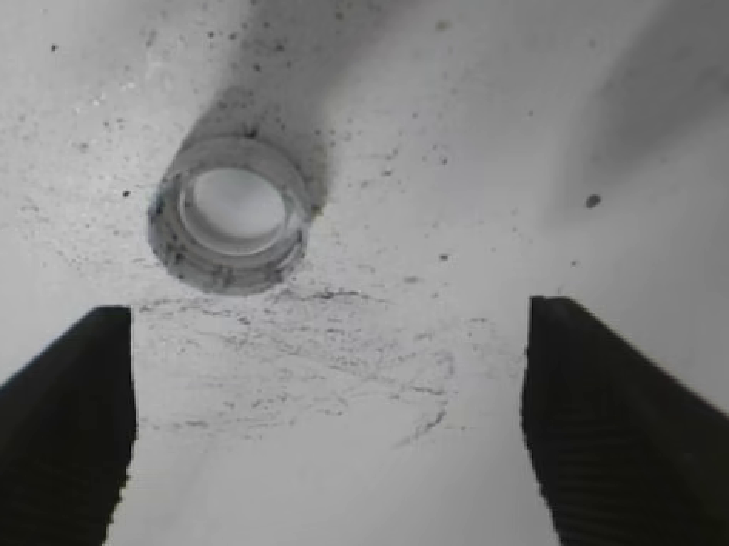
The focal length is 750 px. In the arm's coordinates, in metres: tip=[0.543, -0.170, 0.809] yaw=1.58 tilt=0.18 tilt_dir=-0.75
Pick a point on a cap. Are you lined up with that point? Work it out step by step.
Cap: pixel (231, 216)
Going straight down, the gripper lands at: (349, 243)
Offset right in the picture ~ -0.023 m
Offset up in the picture ~ 0.005 m
Picture right, in the arm's axes = (cos(yaw), sin(yaw)) = (cos(1.58), sin(1.58)) = (-0.009, 1.000)
Picture up, in the arm's axes = (-sin(yaw), cos(yaw)) = (-1.000, -0.009)
Move = offset right * picture right + offset up * picture up = -0.023 * (-0.009, 1.000) + 0.005 * (-1.000, -0.009) = (-0.005, -0.023) m
New position = tip + move = (0.543, -0.170) + (-0.005, -0.023) = (0.538, -0.193) m
Distance to move = sqrt((-0.005)**2 + (-0.023)**2) = 0.024 m
Lined up (within 0.02 m)? 0.024 >= 0.02, so no
